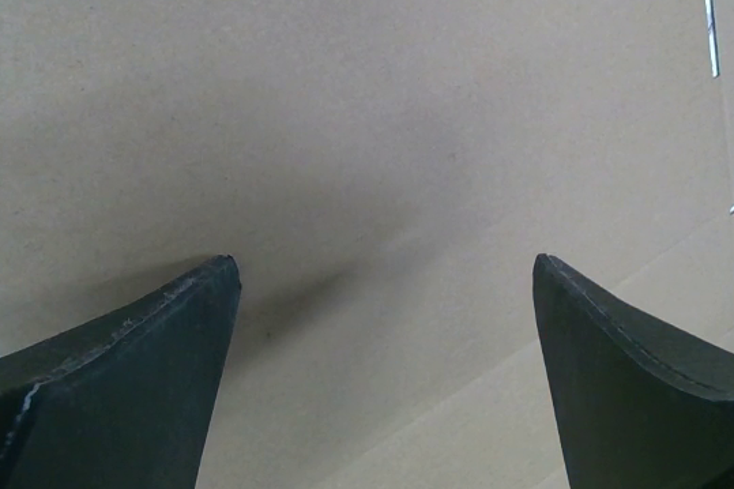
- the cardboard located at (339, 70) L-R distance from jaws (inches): left 0.5
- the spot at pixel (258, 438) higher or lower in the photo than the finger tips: lower
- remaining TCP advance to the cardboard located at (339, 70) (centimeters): 4.5
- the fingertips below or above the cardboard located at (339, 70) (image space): below
